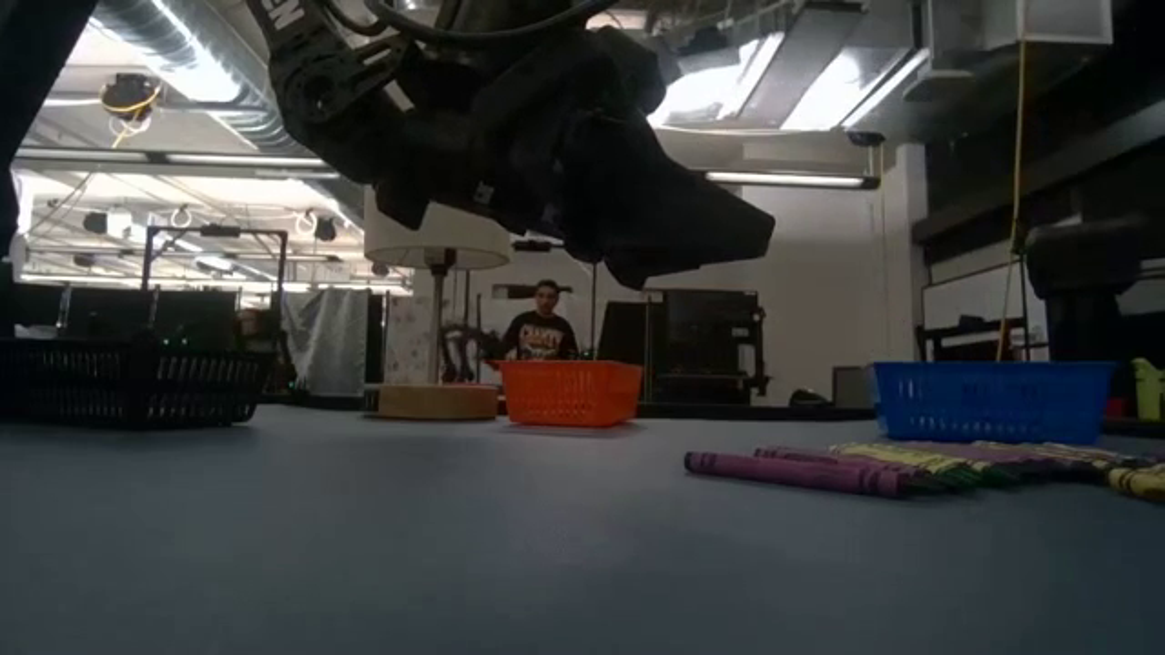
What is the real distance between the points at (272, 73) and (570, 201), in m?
0.21
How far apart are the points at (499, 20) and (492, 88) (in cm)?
3.5
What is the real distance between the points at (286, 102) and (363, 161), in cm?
4.8
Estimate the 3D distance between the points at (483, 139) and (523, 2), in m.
0.09
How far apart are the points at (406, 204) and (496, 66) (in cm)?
9.3
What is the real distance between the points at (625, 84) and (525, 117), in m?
0.10
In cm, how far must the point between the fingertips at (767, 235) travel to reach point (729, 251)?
2.3
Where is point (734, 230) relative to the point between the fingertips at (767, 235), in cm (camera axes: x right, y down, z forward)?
-1.9, 0.0, -1.5
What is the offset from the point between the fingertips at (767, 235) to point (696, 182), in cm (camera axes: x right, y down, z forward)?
-3.6, -2.2, -1.2
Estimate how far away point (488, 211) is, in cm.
31.7
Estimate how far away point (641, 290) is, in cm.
37.9
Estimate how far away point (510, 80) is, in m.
0.33
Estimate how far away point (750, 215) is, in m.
0.27
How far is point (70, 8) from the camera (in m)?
0.39
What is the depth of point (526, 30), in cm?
33.0
